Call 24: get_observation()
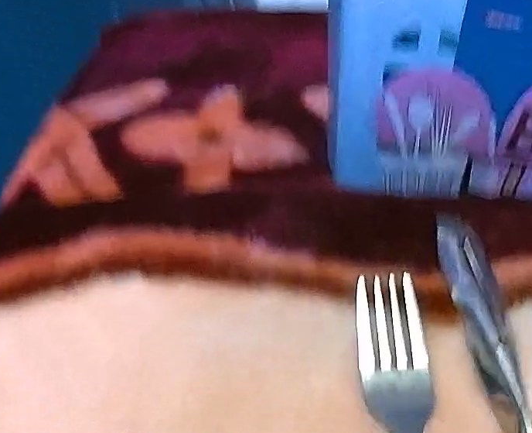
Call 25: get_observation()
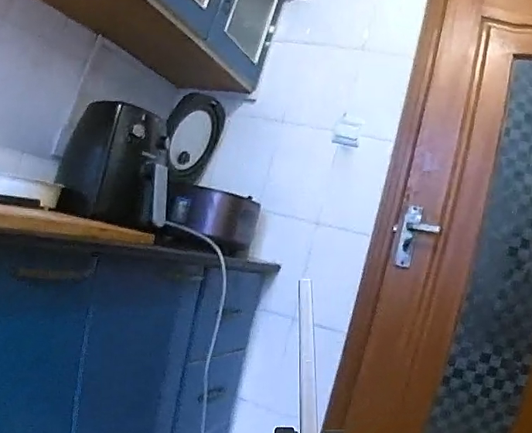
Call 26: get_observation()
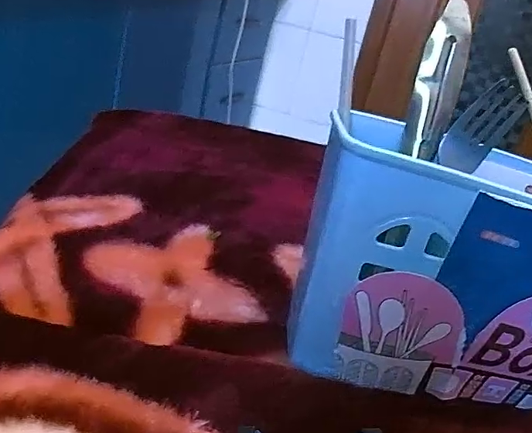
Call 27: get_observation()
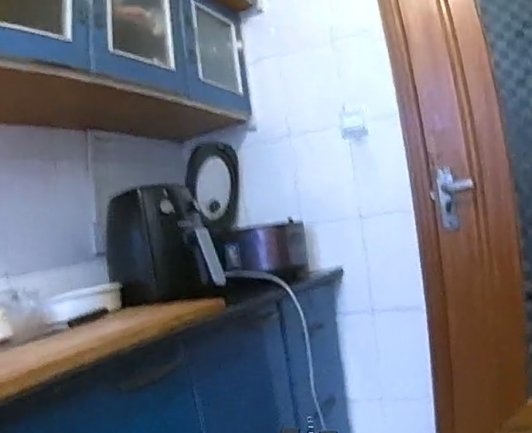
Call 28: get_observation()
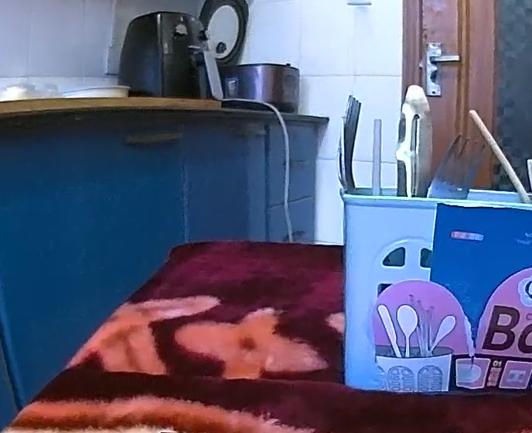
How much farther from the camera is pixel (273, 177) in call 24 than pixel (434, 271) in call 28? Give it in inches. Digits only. 1.4
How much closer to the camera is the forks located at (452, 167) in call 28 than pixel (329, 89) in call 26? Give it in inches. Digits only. 47.8
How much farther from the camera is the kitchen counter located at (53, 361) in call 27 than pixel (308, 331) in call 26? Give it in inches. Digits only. 13.1
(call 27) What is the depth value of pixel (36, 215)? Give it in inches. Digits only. 44.7
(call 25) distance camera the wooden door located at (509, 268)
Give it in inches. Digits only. 47.7
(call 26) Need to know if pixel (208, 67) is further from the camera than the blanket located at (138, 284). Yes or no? Yes.
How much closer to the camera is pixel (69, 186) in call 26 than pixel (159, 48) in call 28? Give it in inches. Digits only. 33.8
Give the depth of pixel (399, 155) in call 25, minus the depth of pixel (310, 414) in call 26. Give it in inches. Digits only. 46.3
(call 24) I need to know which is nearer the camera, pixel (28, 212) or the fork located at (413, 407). fork located at (413, 407)
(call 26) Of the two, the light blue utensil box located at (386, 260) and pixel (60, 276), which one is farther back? pixel (60, 276)
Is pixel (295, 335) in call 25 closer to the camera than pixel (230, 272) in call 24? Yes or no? No.
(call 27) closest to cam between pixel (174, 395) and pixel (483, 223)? pixel (174, 395)
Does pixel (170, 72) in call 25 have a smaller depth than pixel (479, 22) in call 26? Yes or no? No.
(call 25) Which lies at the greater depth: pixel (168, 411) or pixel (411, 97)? pixel (411, 97)
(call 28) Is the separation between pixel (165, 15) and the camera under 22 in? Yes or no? No.
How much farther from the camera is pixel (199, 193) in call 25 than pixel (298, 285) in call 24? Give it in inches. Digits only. 43.9
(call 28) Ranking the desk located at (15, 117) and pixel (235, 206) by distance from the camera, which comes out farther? pixel (235, 206)
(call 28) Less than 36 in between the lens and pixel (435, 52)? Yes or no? No.
